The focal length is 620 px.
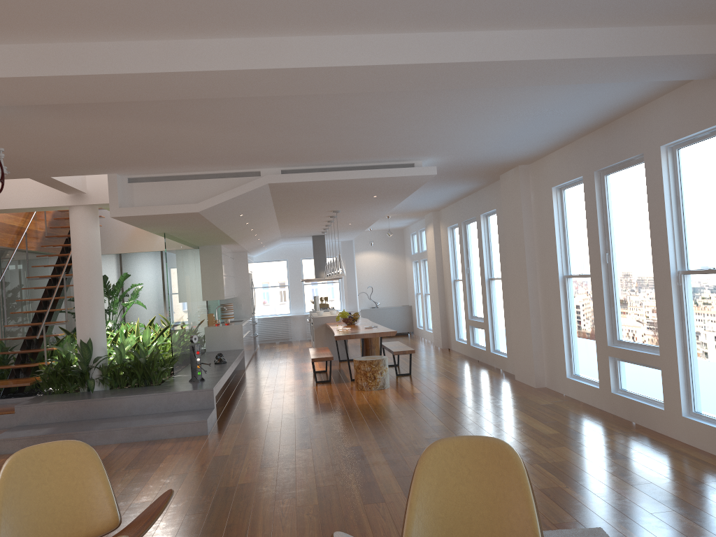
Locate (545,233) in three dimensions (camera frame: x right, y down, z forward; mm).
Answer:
(2175, -411, 7211)

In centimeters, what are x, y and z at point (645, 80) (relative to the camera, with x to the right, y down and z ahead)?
(189, -124, 408)

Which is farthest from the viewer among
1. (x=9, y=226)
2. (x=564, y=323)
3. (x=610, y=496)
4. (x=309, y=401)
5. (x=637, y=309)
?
(x=9, y=226)

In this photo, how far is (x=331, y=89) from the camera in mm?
3804

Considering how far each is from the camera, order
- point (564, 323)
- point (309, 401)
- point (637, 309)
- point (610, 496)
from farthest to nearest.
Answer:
point (309, 401) → point (564, 323) → point (637, 309) → point (610, 496)

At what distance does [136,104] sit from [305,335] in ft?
41.3

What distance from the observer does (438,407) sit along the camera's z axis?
676 cm

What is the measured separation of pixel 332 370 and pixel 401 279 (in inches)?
244

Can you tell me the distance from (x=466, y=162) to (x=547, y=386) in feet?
9.35

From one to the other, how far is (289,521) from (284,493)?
0.53 m

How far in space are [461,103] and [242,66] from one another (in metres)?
1.88

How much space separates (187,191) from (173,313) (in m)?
2.49

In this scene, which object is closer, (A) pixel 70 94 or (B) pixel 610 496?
(A) pixel 70 94

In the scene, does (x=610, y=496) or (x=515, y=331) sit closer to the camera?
(x=610, y=496)

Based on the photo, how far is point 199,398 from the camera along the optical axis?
22.4ft

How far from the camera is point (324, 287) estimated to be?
1653 cm

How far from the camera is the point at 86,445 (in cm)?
317

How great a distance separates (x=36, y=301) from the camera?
9.89 metres

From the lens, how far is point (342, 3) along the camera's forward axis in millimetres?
3027

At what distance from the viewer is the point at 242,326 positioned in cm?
1123

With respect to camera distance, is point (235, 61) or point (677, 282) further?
point (677, 282)

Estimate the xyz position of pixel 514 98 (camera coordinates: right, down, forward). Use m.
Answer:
(1.16, -1.26, 4.58)

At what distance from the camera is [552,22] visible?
3.45 metres
